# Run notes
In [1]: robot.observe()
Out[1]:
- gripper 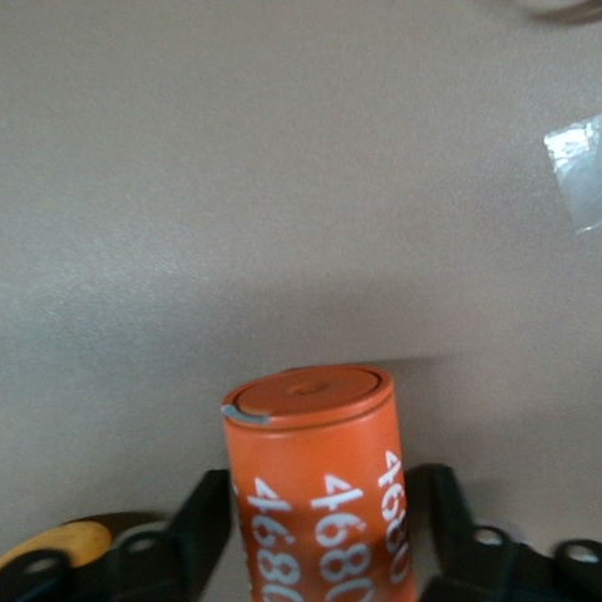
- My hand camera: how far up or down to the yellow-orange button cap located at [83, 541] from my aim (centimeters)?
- Down by 1.0 cm.
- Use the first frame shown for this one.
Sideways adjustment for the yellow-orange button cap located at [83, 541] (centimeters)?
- Left by 7.7 cm.
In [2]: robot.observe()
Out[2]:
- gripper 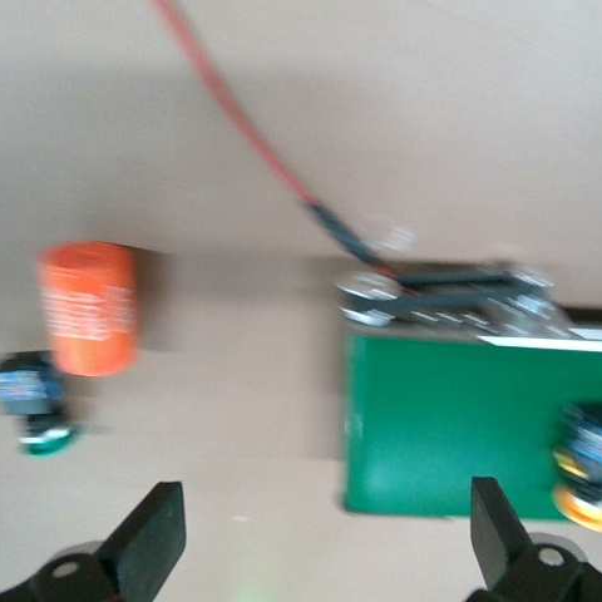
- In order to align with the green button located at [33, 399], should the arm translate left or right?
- Left.
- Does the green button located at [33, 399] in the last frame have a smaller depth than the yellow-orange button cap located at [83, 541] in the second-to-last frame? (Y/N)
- N.
